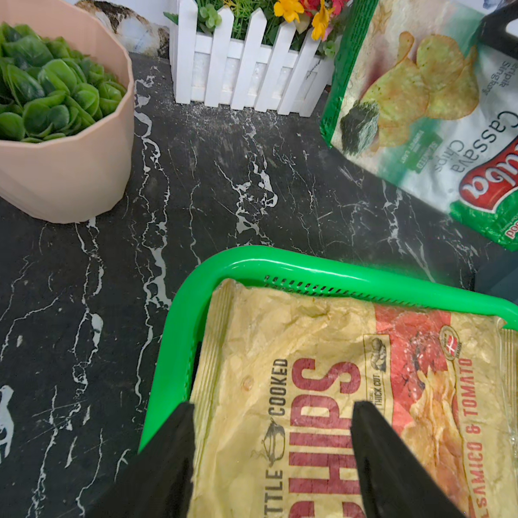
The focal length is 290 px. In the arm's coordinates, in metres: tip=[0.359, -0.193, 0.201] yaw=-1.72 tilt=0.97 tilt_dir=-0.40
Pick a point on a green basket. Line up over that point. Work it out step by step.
Green basket: at (320, 264)
Spot straight below the gripper: (217, 410)
Error right in the picture ≈ 0.070 m
Error up in the picture ≈ 0.100 m
Picture right, in the arm's axes = (cos(yaw), sin(yaw)) = (cos(-1.72), sin(-1.72)) = (-0.149, -0.989)
Picture up, in the arm's axes = (-sin(yaw), cos(yaw)) = (0.989, -0.149)
Move = error right × picture right + error up × picture up = 0.070 × (-0.149, -0.989) + 0.100 × (0.989, -0.149) = (0.088, -0.084) m
New position = tip + move = (0.359, -0.193) + (0.088, -0.084) = (0.447, -0.277) m
Distance to move = √(0.088² + (-0.084)²) = 0.122 m
Already lined up (within 0.02 m)? 0.122 ≥ 0.02, so no
